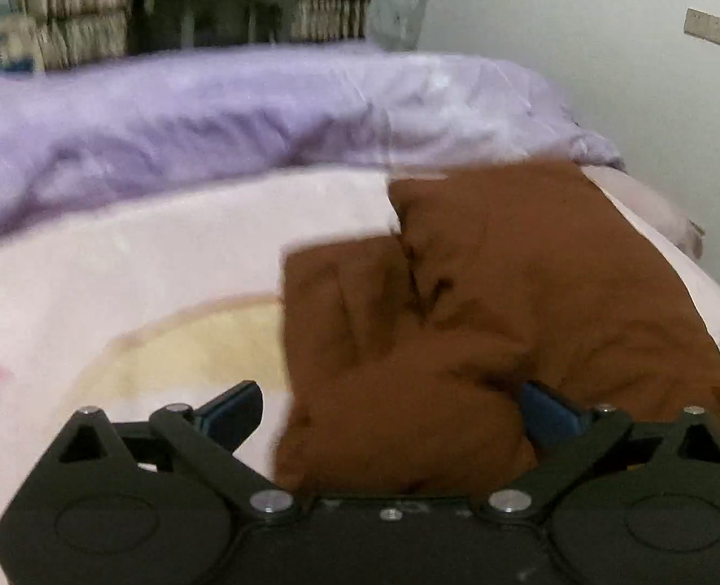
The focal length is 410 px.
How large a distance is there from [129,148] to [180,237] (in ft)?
0.570

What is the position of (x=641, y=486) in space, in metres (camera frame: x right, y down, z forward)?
(0.048, 0.034, 0.052)

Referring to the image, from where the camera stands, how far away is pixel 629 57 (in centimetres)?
98.5

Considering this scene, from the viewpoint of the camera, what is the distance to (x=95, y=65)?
160.4 cm

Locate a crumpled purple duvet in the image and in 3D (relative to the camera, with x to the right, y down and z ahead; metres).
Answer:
(219,110), at (-0.189, -0.238, 0.482)

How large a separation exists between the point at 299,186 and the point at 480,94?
18.71 inches

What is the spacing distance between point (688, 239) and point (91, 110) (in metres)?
1.049

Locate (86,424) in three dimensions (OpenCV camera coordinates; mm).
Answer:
(-66, 31, 79)

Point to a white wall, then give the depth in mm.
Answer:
(655, 94), 943 mm

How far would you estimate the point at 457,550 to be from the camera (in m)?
0.048

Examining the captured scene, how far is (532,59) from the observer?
139.7 cm

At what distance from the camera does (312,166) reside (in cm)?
51.1

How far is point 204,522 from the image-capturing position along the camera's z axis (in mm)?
53

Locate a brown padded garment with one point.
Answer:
(519, 268)

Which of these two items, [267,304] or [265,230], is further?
[265,230]

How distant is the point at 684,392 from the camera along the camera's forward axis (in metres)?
0.143

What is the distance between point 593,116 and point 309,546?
158.2cm

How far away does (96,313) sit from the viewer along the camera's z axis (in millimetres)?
302

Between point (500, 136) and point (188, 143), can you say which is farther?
point (500, 136)

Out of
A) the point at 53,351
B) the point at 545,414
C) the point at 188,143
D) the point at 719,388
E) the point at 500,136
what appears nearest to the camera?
the point at 545,414
